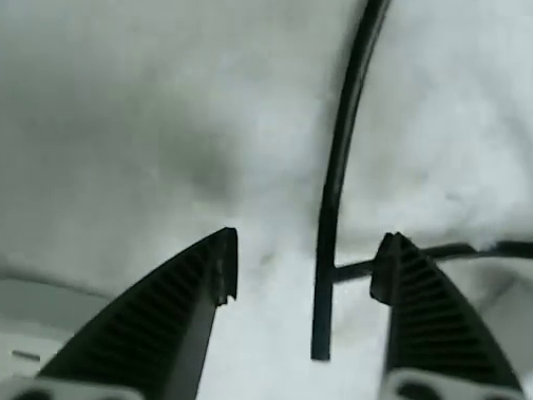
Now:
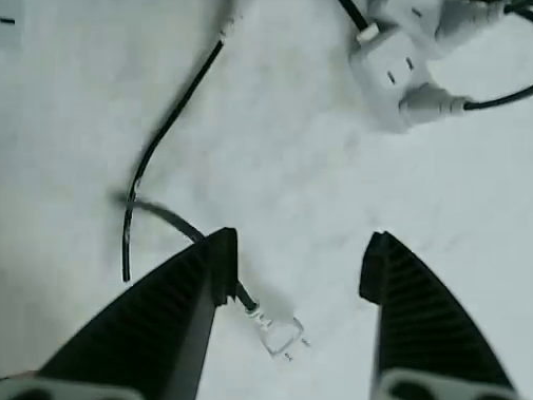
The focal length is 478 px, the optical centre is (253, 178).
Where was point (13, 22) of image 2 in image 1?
hidden
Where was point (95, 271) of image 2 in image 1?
out of view
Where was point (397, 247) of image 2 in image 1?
on the gripper
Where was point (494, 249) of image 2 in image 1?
out of view
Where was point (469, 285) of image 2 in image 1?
out of view
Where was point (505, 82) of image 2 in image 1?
out of view
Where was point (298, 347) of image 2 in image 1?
out of view
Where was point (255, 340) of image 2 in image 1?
out of view
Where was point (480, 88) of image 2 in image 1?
out of view
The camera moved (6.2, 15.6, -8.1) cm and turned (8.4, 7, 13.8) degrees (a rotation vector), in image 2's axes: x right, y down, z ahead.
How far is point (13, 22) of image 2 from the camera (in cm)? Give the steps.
In image 1: hidden, so can't triangulate
Depth by eye ≈ 21.8 cm
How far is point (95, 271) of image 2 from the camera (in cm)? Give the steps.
In image 1: out of view, so can't triangulate
Depth by eye ≈ 24.5 cm
